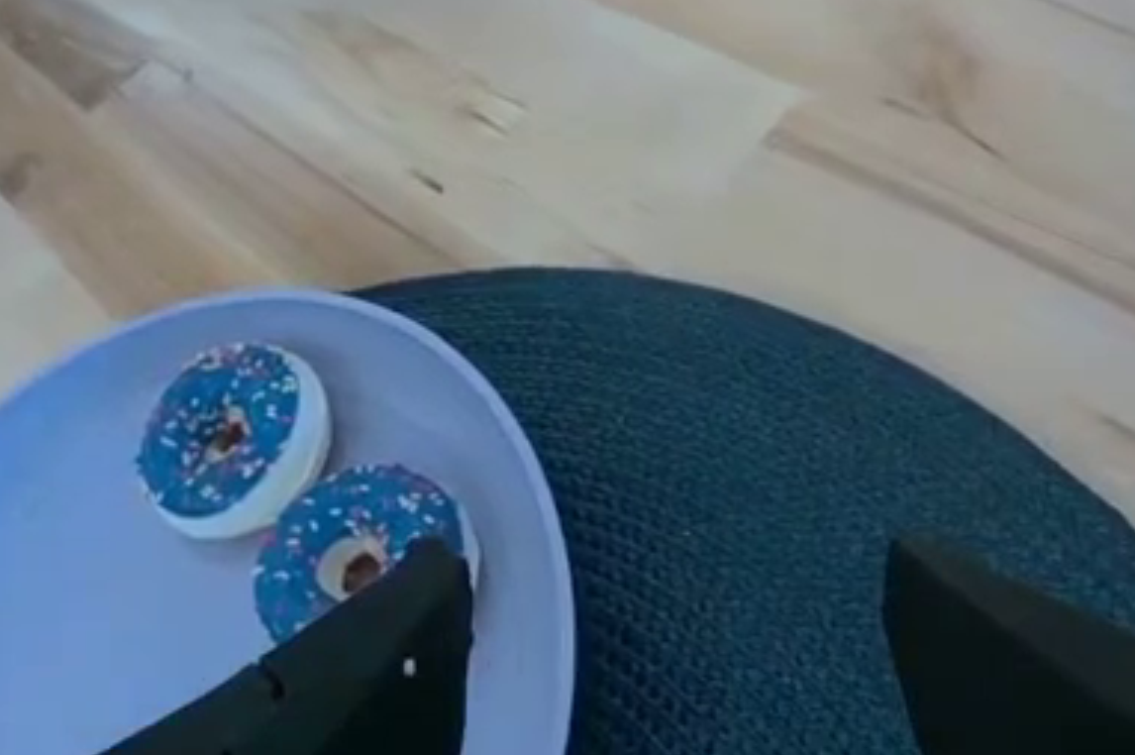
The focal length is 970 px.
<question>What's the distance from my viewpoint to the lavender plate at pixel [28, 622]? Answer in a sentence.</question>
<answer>The lavender plate at pixel [28, 622] appears at a camera distance of 23.8 centimetres.</answer>
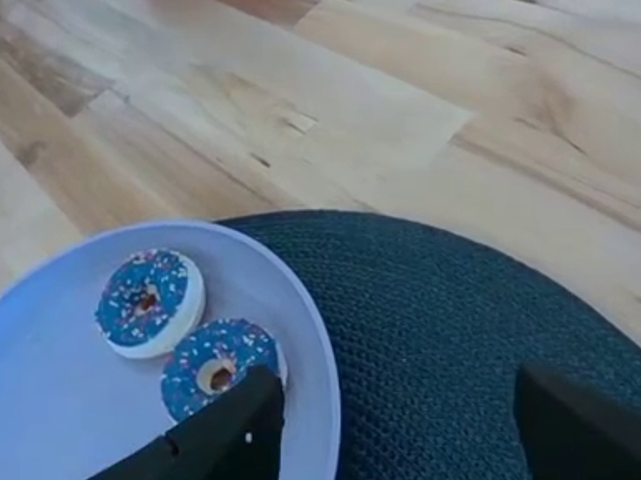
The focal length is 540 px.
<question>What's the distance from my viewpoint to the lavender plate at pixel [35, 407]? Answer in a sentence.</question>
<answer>The lavender plate at pixel [35, 407] appears at a camera distance of 23.6 centimetres.</answer>
